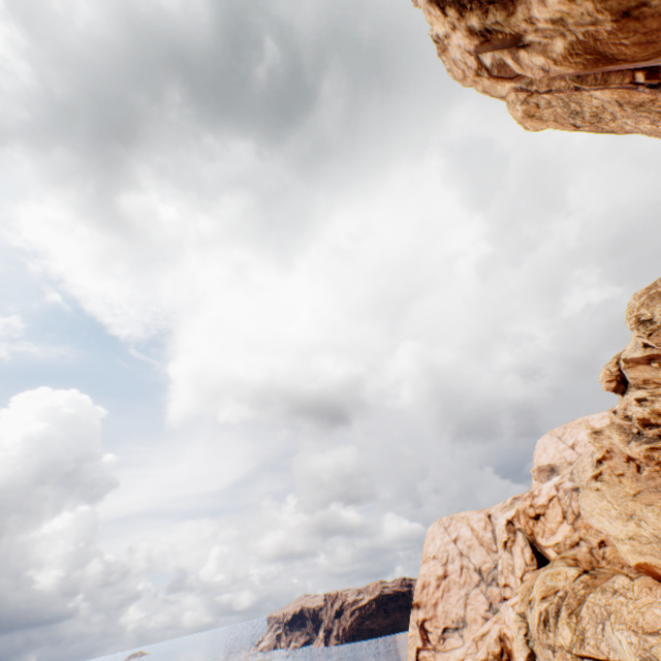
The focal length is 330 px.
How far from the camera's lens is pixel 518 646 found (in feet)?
141

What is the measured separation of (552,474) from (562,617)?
145 ft

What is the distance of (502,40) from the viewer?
5.21 meters

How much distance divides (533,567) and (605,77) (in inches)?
3030

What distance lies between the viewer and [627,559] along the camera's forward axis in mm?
37125

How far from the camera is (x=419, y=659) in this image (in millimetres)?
70562

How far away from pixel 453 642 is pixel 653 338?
280ft

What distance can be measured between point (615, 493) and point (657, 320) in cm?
2762

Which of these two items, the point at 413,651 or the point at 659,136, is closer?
the point at 659,136

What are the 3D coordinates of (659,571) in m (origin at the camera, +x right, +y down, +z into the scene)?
(34.59, 25.36, 34.75)

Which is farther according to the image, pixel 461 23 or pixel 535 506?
pixel 535 506

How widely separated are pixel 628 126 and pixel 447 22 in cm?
1398

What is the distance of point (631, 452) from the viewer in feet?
113

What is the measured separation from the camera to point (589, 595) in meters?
39.2

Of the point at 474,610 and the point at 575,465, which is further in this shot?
the point at 474,610

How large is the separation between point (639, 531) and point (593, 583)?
10240 mm

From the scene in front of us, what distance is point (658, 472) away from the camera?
34094 millimetres

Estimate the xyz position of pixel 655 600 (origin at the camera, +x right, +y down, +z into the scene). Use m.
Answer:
(33.88, 28.17, 34.47)

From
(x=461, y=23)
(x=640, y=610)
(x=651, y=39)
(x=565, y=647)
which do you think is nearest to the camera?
(x=651, y=39)

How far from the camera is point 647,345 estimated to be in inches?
1040

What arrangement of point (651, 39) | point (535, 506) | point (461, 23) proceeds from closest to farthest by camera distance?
point (651, 39) → point (461, 23) → point (535, 506)

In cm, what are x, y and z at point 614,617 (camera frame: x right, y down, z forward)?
(3059, 3092, 3566)

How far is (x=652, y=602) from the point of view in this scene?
34.5 metres
